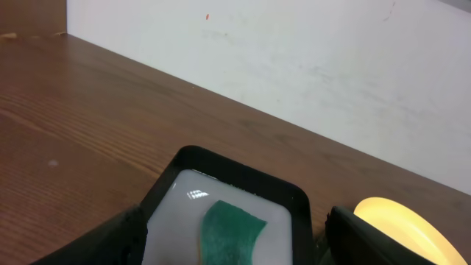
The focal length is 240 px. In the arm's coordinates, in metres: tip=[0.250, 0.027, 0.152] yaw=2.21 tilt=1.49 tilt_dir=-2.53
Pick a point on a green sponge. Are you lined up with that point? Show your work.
Green sponge: pixel (231, 228)
Where the gripper would land, going straight down: below the picture
Error right in the picture ≈ 0.041 m
Error up in the picture ≈ 0.100 m
Picture right, in the arm's axes = (cos(yaw), sin(yaw)) = (cos(2.21), sin(2.21)) = (-0.597, 0.803)
Picture up, in the arm's axes = (-sin(yaw), cos(yaw)) = (-0.803, -0.597)
Move = error right × picture right + error up × picture up = 0.041 × (-0.597, 0.803) + 0.100 × (-0.803, -0.597) = (-0.105, -0.027) m
New position = tip + move = (0.250, 0.027) + (-0.105, -0.027) = (0.145, 0.000) m
Distance to move = √((-0.105)² + (-0.027)²) = 0.108 m
Lined up (within 0.02 m)? 0.108 ≥ 0.02, so no
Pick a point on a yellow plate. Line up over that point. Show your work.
Yellow plate: pixel (386, 214)
Where the gripper would land, going straight down: below the picture
Error right in the picture ≈ 0.290 m
Error up in the picture ≈ 0.184 m
Picture right, in the arm's axes = (cos(yaw), sin(yaw)) = (cos(2.21), sin(2.21)) = (-0.597, 0.803)
Picture up, in the arm's axes = (-sin(yaw), cos(yaw)) = (-0.803, -0.597)
Move = error right × picture right + error up × picture up = 0.290 × (-0.597, 0.803) + 0.184 × (-0.803, -0.597) = (-0.321, 0.123) m
New position = tip + move = (0.250, 0.027) + (-0.321, 0.123) = (-0.071, 0.150) m
Distance to move = √((-0.321)² + 0.123²) = 0.344 m
Lined up before moving (within 0.02 m)? 0.344 ≥ 0.02, so no
